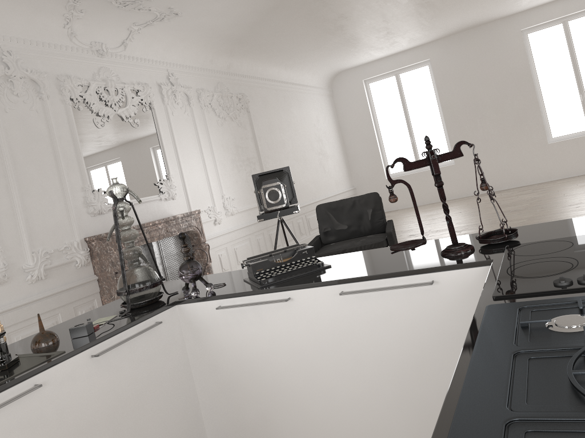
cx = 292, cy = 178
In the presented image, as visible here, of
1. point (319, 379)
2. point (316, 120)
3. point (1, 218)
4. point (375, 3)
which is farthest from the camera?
point (316, 120)

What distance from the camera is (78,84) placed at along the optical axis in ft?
19.4

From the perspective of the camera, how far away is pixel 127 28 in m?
6.57

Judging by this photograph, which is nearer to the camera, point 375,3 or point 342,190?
point 375,3

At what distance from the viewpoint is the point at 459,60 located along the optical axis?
11.9 meters

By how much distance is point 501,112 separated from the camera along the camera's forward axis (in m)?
11.6

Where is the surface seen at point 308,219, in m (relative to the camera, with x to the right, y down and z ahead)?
(0.34, 0.86, 10.54)

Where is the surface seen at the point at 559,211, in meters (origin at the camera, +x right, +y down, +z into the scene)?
(3.88, 0.48, 7.35)

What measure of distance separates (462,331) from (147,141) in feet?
18.6

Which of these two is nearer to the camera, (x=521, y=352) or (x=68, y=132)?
(x=521, y=352)

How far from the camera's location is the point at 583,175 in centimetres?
1092

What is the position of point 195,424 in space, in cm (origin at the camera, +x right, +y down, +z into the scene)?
(-46, 115, 236)

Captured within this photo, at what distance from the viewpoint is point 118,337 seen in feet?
6.84

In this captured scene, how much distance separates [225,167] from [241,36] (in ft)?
7.10

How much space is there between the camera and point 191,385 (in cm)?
240

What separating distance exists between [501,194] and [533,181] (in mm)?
1134

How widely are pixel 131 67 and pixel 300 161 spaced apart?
4785 millimetres

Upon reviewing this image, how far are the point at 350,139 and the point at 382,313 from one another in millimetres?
11481

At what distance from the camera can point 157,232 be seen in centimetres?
591

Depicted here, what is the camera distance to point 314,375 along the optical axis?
213cm

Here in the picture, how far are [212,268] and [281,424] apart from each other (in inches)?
209

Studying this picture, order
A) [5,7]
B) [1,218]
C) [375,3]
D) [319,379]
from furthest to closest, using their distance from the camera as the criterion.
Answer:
1. [375,3]
2. [5,7]
3. [1,218]
4. [319,379]

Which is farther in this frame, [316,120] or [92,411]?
[316,120]
